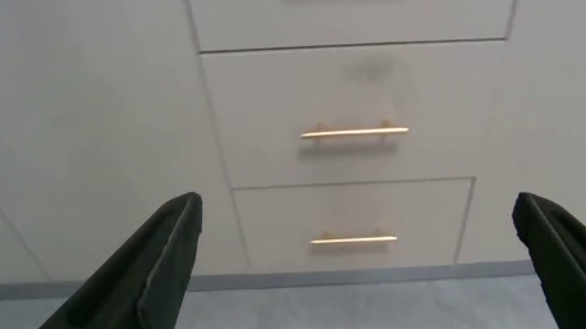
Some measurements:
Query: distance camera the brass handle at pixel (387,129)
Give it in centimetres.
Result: 61.7 centimetres, roughly.
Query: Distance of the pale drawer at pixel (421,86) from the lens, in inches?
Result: Its depth is about 22.9 inches.
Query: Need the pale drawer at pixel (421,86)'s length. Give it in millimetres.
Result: 401 millimetres, roughly.
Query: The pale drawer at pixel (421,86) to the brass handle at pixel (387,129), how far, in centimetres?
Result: Around 7.8 centimetres.
